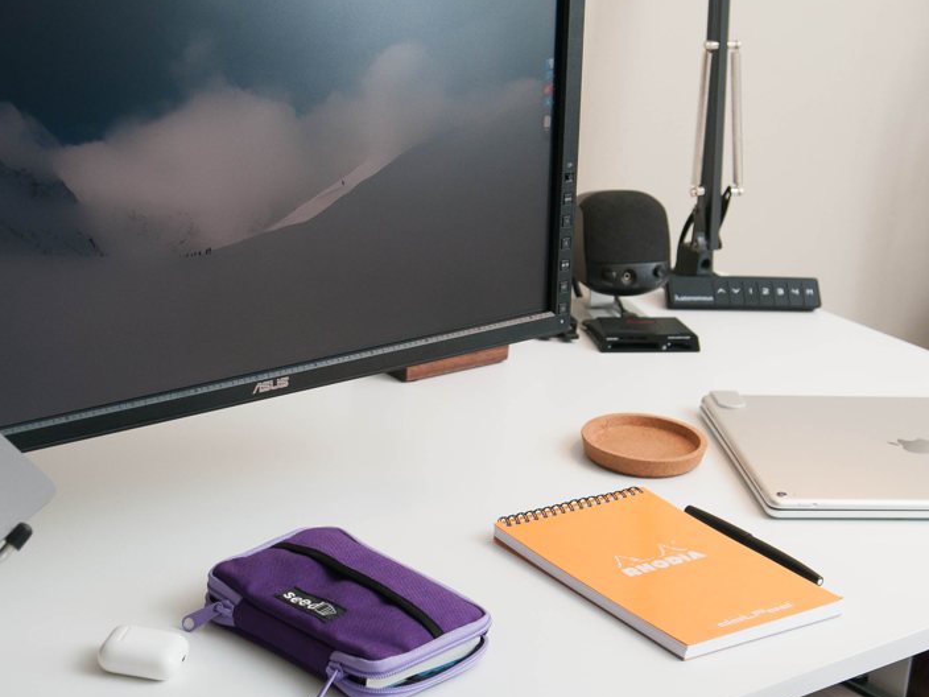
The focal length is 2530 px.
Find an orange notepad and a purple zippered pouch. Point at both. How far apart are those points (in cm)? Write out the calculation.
Orange notepad: at (665, 572), depth ≈ 144.4 cm
Purple zippered pouch: at (345, 615), depth ≈ 134.4 cm
Gap in the image plane ≈ 18.7 cm
Depth gap = 144.4 − 134.4 = 10.0 cm
Total distance = √(gap in the image plane² + depth gap²) = √(18.7² + 10.0²) = 21.2 cm
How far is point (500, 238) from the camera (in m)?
1.558
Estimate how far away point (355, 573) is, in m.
1.388
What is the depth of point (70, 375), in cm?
141.1
